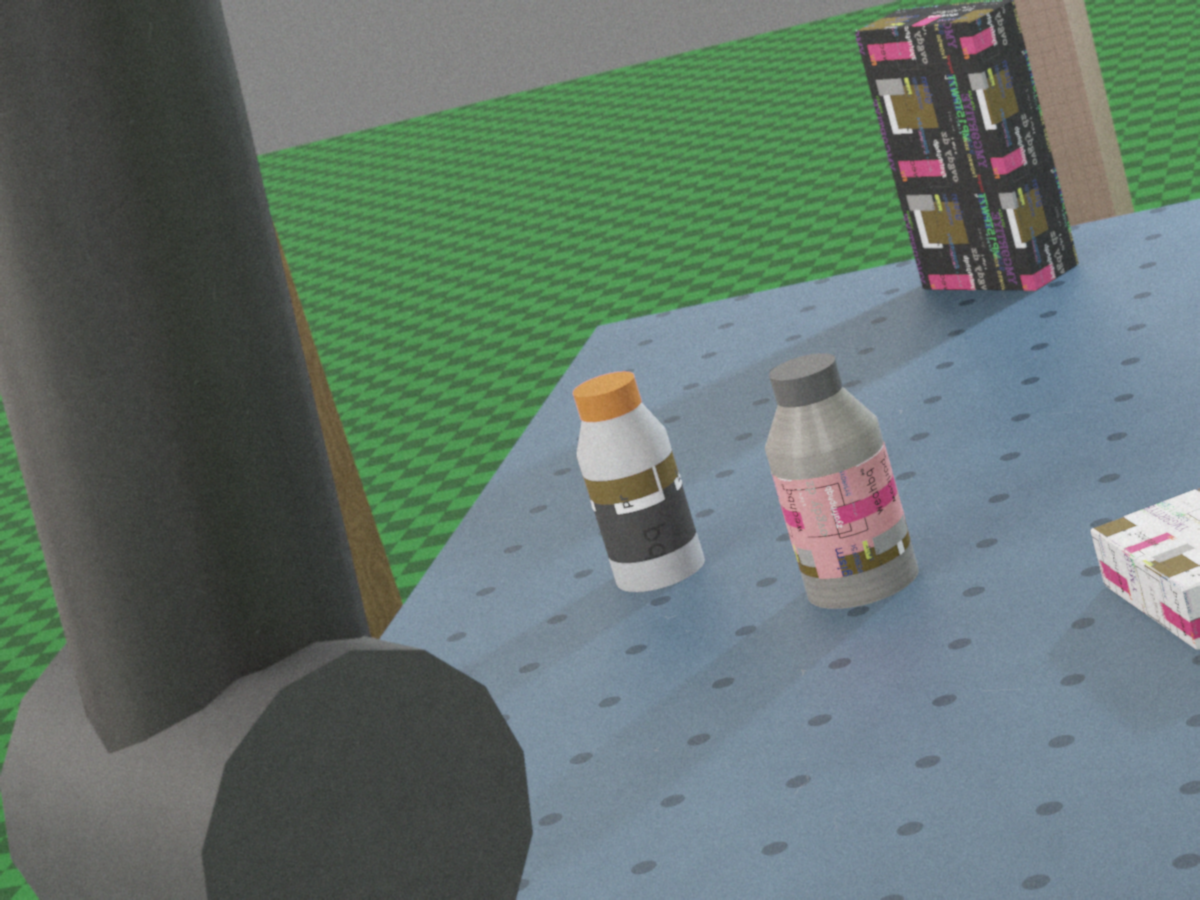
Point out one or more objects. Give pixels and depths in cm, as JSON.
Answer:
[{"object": "box", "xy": [968, 146], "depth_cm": 158.7}]

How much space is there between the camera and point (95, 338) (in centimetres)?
73.5

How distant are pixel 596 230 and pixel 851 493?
3.510 metres

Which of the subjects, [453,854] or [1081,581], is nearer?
[453,854]

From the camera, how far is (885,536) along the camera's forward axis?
1240 millimetres

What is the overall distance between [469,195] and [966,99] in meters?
3.720

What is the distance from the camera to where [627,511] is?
1323 millimetres

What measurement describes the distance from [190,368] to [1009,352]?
2.746ft

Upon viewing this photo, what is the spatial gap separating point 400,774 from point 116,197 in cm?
17.4

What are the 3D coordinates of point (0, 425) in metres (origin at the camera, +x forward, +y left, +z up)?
(4.648, 0.987, 0.040)

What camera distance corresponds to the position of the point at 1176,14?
195.55 inches

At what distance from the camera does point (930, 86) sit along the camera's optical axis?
1589 mm

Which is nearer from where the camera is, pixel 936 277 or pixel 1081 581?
pixel 1081 581

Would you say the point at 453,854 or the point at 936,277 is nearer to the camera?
the point at 453,854

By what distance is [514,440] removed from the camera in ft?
12.328

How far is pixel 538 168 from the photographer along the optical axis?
17.395 feet

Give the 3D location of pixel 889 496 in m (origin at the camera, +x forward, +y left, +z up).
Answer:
(1.241, -0.127, -0.020)

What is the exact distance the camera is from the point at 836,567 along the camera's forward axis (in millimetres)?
1241
